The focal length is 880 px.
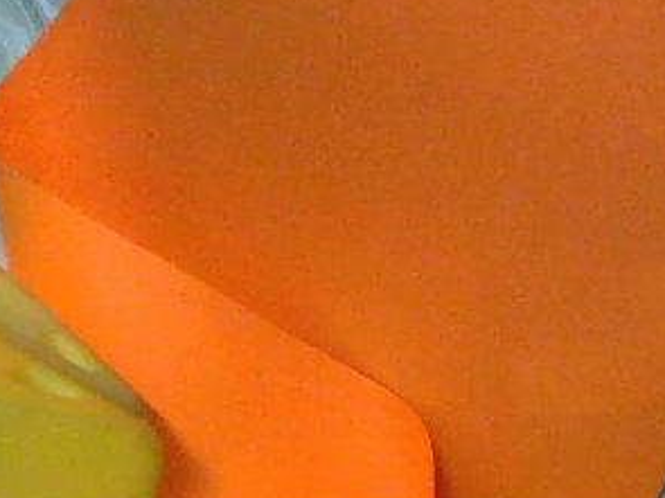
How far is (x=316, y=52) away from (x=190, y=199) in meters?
0.03

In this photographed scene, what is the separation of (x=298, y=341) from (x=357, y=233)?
0.01 m

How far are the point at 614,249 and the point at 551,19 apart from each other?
0.03 metres

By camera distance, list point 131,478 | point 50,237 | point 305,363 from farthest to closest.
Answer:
point 50,237
point 305,363
point 131,478

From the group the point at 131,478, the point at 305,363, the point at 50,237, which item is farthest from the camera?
the point at 50,237

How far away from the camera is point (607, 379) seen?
0.09 m

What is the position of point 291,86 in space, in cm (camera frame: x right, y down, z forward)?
(-0.5, -2.0, 10.8)

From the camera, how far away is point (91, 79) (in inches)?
4.89

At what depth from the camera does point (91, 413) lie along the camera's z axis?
0.08 m

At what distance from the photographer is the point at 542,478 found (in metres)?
0.09

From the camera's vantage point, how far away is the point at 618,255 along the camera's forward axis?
0.09m

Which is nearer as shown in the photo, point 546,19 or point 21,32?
point 546,19

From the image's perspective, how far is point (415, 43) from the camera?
0.10 m

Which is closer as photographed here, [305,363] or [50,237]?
[305,363]

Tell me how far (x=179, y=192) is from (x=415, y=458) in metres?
0.05

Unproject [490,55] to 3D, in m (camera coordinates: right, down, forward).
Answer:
(0.017, -0.021, 0.095)

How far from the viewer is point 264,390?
10.6 centimetres

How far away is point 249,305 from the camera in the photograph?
11.0 cm

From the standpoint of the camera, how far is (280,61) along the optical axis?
109 mm

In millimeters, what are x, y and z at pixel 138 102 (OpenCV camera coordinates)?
(-25, -19, 119)

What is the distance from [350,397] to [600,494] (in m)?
0.03

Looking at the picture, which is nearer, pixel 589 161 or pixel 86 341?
pixel 589 161
